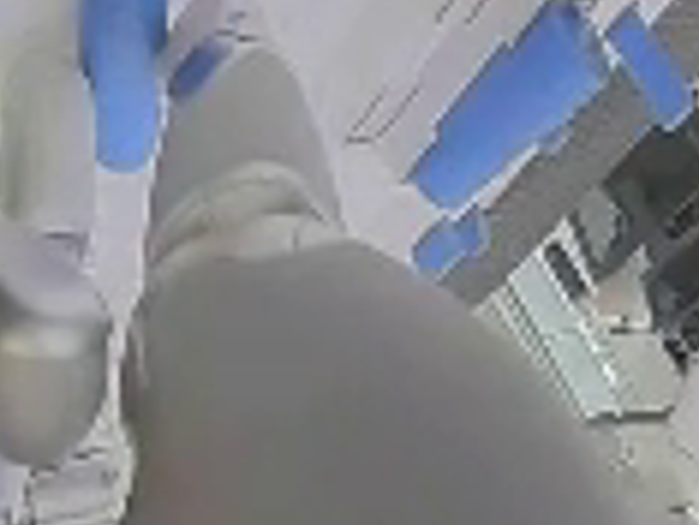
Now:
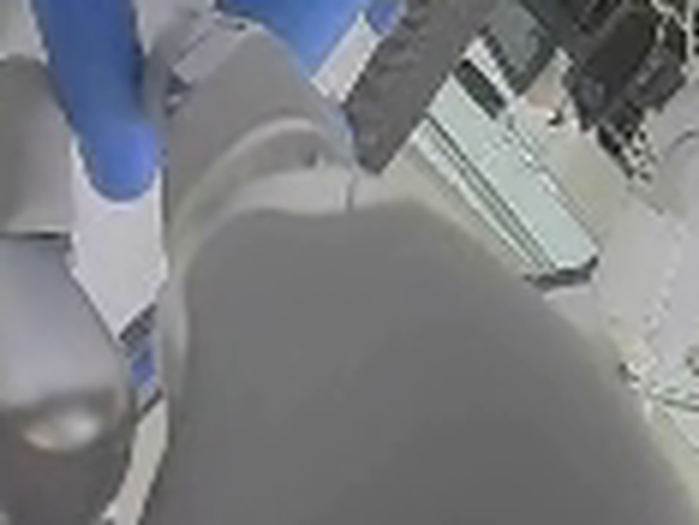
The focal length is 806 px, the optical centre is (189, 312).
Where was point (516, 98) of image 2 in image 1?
[593, 287]
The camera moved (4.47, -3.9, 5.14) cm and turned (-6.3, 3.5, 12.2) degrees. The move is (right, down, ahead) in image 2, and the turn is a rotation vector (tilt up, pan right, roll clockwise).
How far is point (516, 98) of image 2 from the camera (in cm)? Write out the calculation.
Match in image 1: (593, 287)
Lens distortion: too large to triangulate
Estimated depth ≈ 198.9 cm
